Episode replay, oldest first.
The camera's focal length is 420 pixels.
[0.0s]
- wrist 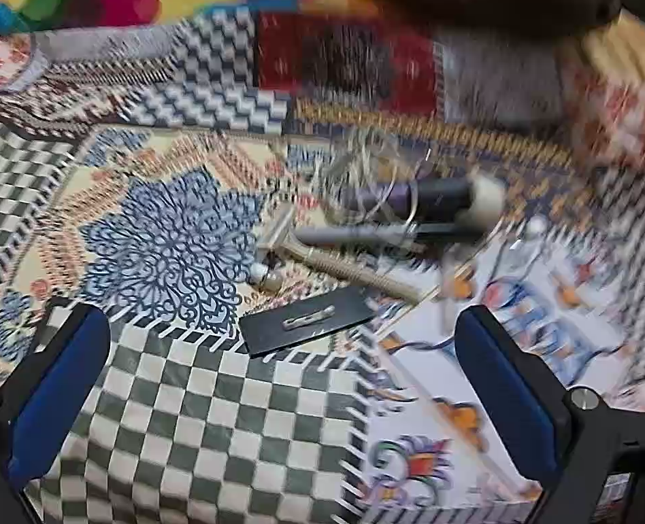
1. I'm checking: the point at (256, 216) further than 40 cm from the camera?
No.
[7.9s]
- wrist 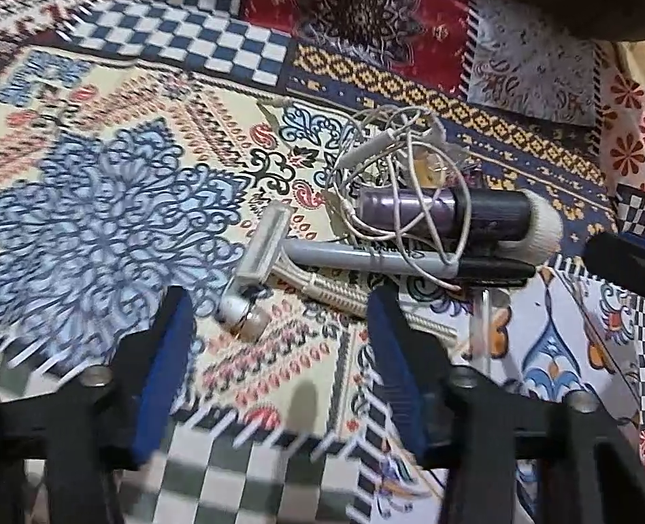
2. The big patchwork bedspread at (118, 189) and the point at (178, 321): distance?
10.2 cm.
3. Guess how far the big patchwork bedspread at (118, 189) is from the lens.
17.3 cm.
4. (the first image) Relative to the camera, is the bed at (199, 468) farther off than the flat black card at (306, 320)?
No.
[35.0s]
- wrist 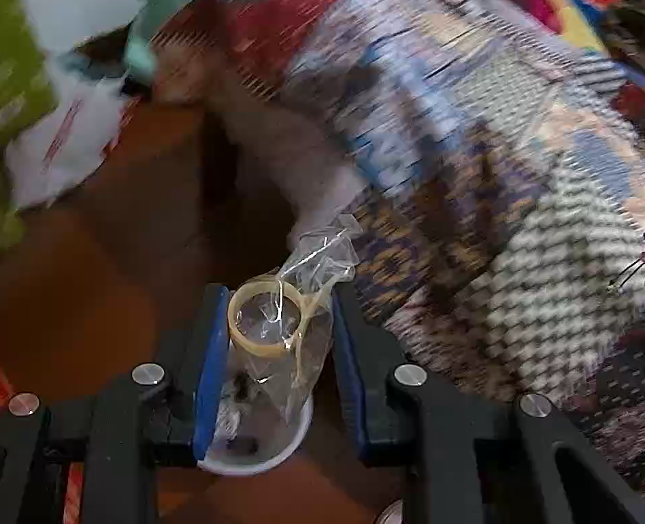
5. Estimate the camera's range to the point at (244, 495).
62.3 cm.
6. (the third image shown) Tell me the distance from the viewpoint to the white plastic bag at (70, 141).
68.8 cm.
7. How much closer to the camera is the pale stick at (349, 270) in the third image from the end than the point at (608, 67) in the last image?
33.0 cm.
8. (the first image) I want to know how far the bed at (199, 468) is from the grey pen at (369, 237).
17.1 cm.
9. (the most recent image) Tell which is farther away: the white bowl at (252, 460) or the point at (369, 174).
The white bowl at (252, 460).
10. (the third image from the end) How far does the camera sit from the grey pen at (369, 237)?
26.7 cm.
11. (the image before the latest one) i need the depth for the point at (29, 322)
13.7 cm.
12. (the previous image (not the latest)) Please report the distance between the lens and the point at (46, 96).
18.2 cm.
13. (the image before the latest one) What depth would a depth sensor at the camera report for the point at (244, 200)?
19.1 cm.
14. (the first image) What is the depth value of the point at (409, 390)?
22.4 cm.
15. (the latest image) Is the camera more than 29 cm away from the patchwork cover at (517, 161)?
Yes.
